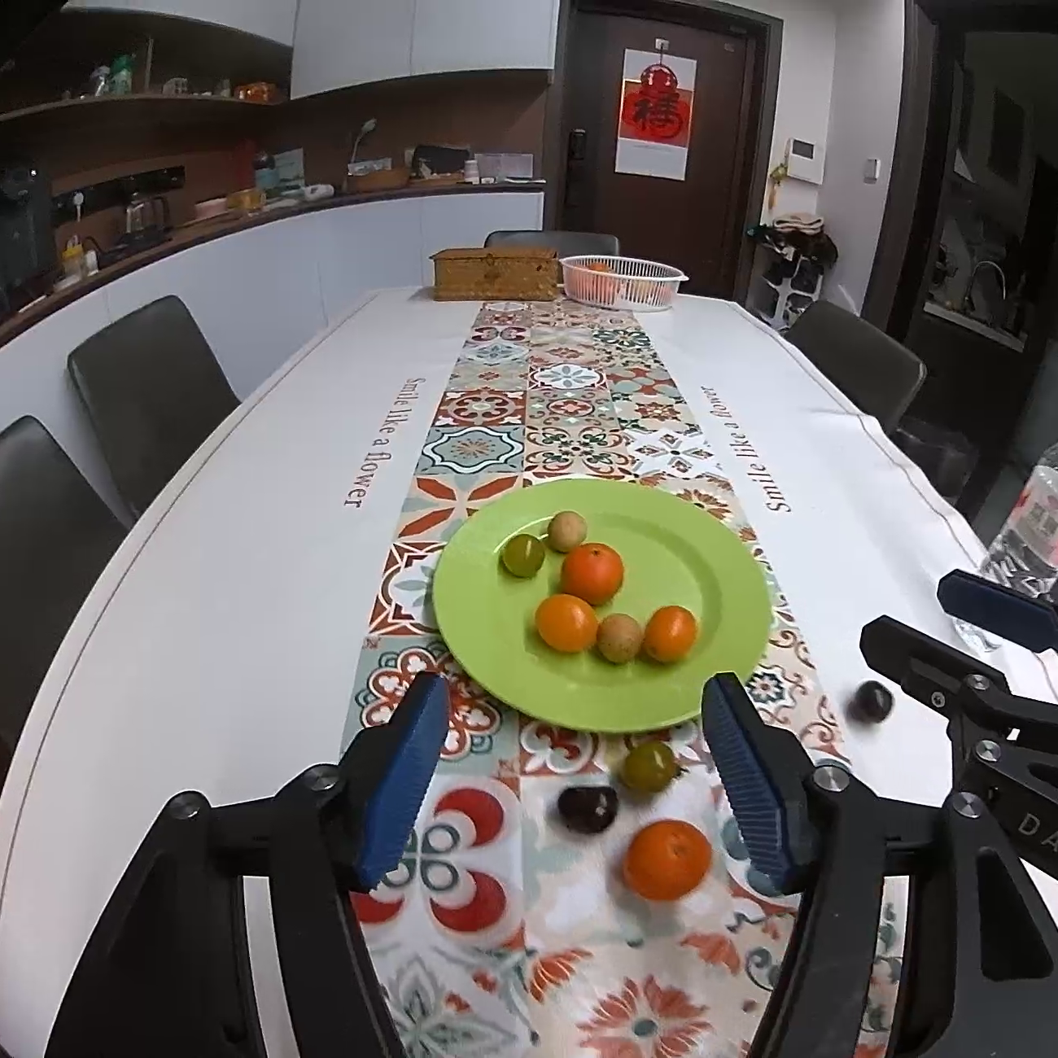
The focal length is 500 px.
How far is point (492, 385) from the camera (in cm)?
58.2
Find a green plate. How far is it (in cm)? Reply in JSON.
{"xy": [678, 556], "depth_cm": 36.2}
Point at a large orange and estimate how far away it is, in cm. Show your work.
Position in the image: (592, 574)
Endpoints: (564, 559), (621, 584)
Apparent size = √((621 - 564)² + (584 - 559)²) = 62 px
Actual size ≈ 3.9 cm
Depth = focal length × actual size / apparent size = 500 × 3.9 / 62 = 31.5 cm
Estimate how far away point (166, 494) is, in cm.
39.0
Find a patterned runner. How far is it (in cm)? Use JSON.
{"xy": [506, 931], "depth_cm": 17.6}
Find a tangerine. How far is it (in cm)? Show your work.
Position in the image: (565, 618)
Endpoints: (535, 623), (597, 623)
Apparent size = 597 - 535 = 62 px
Actual size ≈ 3.6 cm
Depth = focal length × actual size / apparent size = 500 × 3.6 / 62 = 29.0 cm
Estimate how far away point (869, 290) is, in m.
1.484
